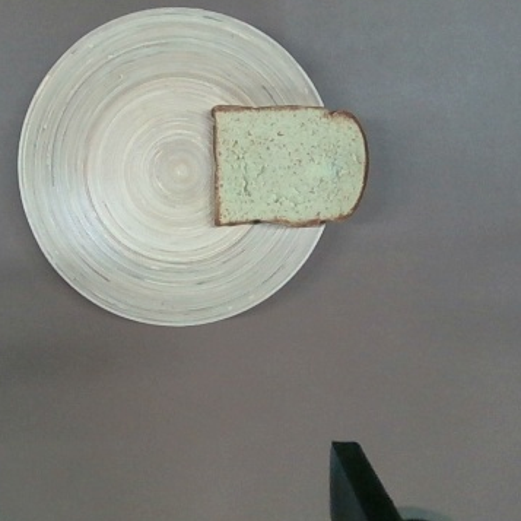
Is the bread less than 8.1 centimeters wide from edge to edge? No
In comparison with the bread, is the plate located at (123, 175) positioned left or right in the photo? Left
